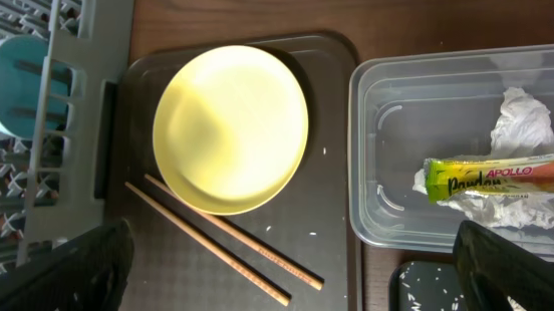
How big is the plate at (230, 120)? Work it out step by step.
True size ≈ 18.7 cm
Opposite edges: (230, 46), (230, 214)
Apparent size = 214 − 46 = 168 px
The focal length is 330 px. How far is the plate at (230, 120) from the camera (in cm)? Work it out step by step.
Distance from the camera = focal length × true size / apparent size = 330 × 18.7 / 168 = 36.7 cm
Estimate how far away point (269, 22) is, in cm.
38.5
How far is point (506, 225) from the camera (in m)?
0.261
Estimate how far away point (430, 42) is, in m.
0.328
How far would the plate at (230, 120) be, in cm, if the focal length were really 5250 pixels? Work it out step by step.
Distance from the camera = focal length × true size / apparent size = 5250 × 18.7 / 168 = 584.4 cm
